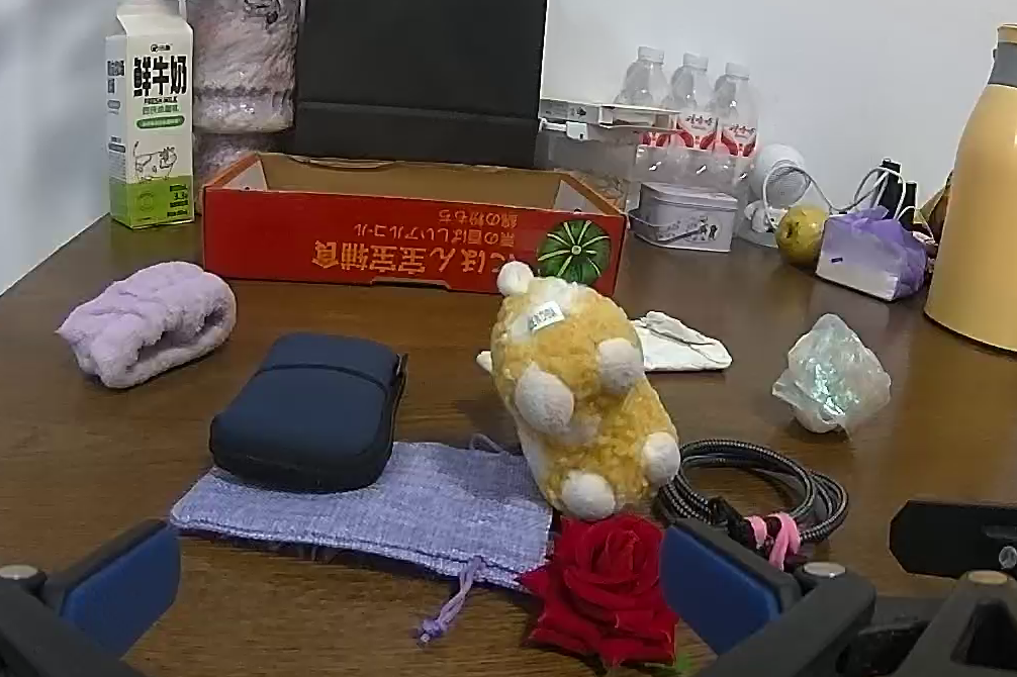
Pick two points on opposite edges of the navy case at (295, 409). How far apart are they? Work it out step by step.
True size ≈ 6.9 cm
Edge pixels: (233, 398), (394, 428)
Size in the image = √((394 - 233)² + (428 - 398)²) = 164 px
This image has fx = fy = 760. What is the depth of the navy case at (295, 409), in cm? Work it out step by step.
Depth = focal length × true size / size in the image = 760 × 6.9 / 164 = 32.0 cm
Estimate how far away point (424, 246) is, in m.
0.566
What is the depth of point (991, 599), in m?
0.074
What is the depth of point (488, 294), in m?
0.583
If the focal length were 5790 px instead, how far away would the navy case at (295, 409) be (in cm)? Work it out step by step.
Depth = focal length × true size / size in the image = 5790 × 6.9 / 164 = 243.6 cm
